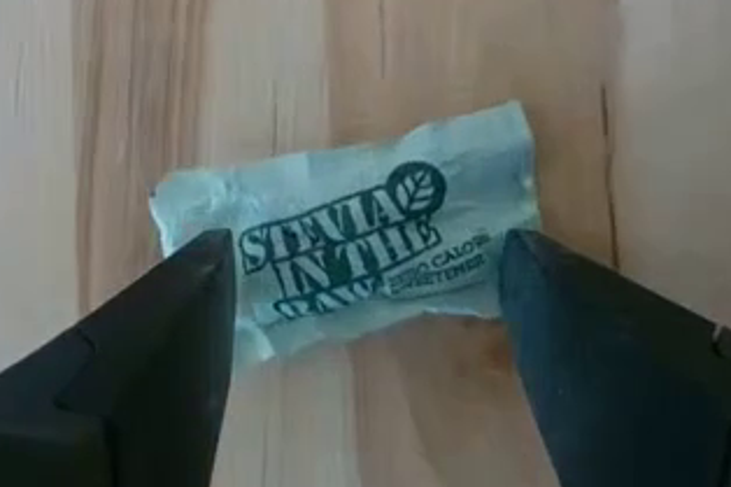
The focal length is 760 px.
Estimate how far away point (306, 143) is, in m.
0.115
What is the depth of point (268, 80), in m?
0.116
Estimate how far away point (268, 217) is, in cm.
11.1
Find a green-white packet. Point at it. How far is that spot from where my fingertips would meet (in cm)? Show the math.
Where the fingertips would meet: pixel (374, 265), depth ≈ 11.0 cm
Green-white packet: pixel (368, 227), depth ≈ 10.8 cm
Forward = object depth - fingertip depth = 10.8 - 11.0 = -0.2 cm
Right of the fingertips ≈ -0.1 cm
Down from the fingertips ≈ -0.6 cm
Total distance = √(forward² + right² + down²) = √((-0.2)² + (-0.1)² + (-0.6)²) = 0.6 cm
